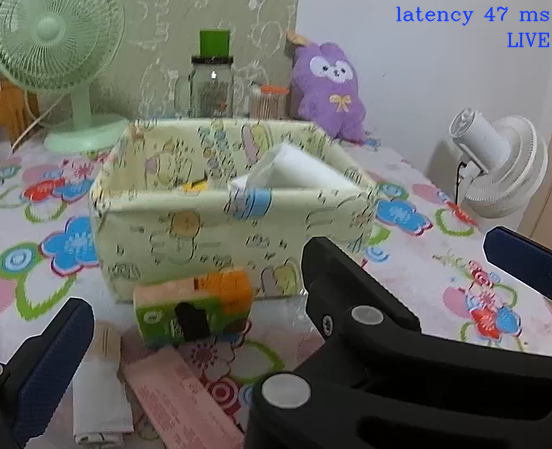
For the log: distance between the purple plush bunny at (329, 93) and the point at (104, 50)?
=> About 0.388 m.
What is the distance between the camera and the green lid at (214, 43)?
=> About 0.475 m.
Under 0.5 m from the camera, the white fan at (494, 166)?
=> No.
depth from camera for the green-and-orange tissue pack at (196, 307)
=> About 0.186 m.
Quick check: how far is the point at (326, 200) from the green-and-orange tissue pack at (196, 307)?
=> About 0.103 m.
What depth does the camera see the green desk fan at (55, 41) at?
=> About 0.323 m.
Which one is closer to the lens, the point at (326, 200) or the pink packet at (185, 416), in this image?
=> The pink packet at (185, 416).
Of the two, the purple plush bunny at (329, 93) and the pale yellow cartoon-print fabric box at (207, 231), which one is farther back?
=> The purple plush bunny.
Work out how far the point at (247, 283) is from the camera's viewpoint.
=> About 0.199 m.
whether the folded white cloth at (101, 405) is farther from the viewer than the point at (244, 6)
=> No.
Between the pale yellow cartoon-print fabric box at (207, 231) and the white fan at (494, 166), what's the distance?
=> About 0.775 m.
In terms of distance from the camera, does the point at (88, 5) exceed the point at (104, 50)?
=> No.
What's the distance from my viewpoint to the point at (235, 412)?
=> About 0.178 m.
